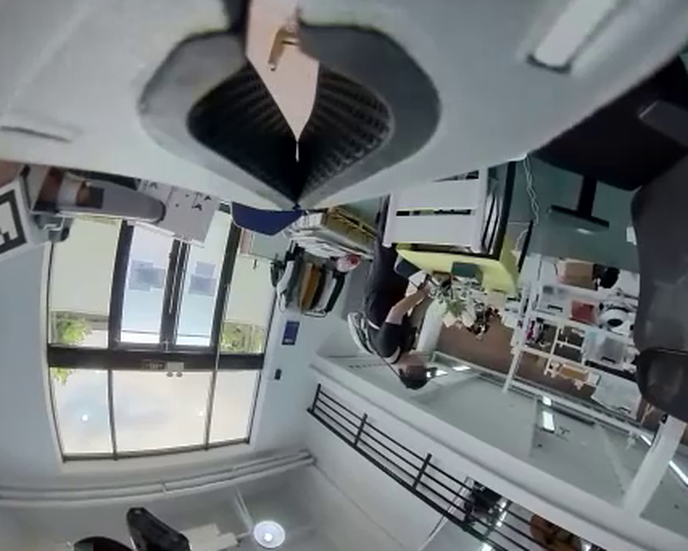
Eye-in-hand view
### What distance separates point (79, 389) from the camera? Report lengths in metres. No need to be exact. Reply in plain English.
The estimated depth of point (79, 389) from the camera is 1.9 m.

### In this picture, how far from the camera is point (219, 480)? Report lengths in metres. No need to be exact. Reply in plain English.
Looking through the camera, point (219, 480) is about 2.9 m away.

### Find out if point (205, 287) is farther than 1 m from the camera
Yep

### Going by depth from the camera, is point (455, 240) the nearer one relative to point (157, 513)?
Yep

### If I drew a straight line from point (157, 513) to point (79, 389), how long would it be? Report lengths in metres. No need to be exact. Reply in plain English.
In the real scene, point (157, 513) and point (79, 389) are separated by 2.6 m, point to point.

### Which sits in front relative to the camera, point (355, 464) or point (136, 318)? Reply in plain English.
Between point (355, 464) and point (136, 318), the one that comes first in depth is point (136, 318).

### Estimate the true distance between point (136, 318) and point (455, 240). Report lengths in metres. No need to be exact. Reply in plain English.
From point (136, 318) to point (455, 240) it is 3.8 m.

